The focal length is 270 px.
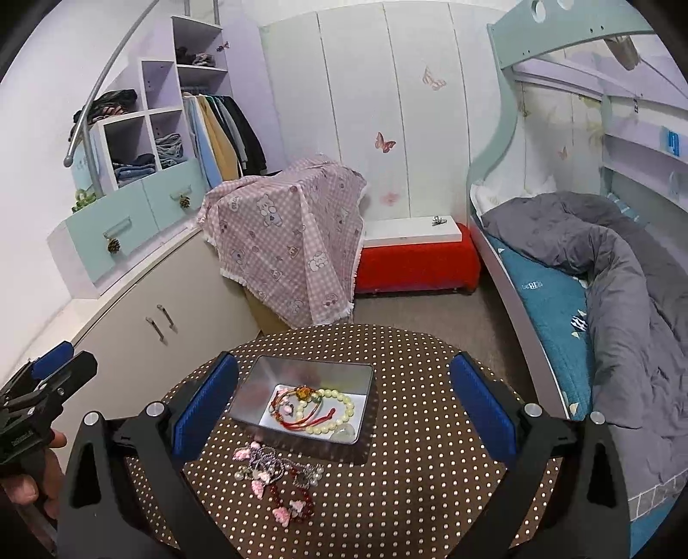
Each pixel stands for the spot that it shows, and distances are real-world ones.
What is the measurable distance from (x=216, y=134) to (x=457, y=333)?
1.56m

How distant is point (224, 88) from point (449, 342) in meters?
1.96

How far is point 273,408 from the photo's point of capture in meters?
0.30

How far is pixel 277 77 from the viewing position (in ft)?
4.02

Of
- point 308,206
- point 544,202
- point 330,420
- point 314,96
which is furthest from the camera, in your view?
point 314,96

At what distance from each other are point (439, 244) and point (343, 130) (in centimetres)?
85.8

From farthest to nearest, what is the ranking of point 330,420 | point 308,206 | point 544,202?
point 544,202 → point 308,206 → point 330,420

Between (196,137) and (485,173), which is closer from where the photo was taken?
(196,137)

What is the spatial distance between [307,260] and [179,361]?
0.63 meters

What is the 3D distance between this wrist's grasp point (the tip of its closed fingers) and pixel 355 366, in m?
0.15

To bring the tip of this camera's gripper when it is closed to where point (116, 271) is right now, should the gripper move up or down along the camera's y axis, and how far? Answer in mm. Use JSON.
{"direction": "up", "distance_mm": 68}

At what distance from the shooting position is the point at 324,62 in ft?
3.80

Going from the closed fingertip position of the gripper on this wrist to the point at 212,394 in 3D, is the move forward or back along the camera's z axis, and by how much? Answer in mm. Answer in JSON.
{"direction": "back", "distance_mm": 47}

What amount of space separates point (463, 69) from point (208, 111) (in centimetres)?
139.6

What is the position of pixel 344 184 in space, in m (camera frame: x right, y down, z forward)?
(0.009, -0.491, 1.293)

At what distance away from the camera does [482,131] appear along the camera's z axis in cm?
122.3

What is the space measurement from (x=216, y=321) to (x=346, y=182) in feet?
3.04

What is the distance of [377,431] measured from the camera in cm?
26.2

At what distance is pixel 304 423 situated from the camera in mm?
278

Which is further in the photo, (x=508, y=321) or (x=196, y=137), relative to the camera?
(x=508, y=321)

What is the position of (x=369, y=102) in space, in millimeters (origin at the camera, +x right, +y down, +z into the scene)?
(152, -1017, 1271)

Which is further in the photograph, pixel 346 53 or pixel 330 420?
pixel 346 53

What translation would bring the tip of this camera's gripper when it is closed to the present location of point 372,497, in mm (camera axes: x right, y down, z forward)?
(28, 176, 67)

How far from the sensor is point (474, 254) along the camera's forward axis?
131.1cm

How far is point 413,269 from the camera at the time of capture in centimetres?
142.3

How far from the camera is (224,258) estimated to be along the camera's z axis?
1086 mm

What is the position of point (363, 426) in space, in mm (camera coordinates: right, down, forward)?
(19, 133, 217)
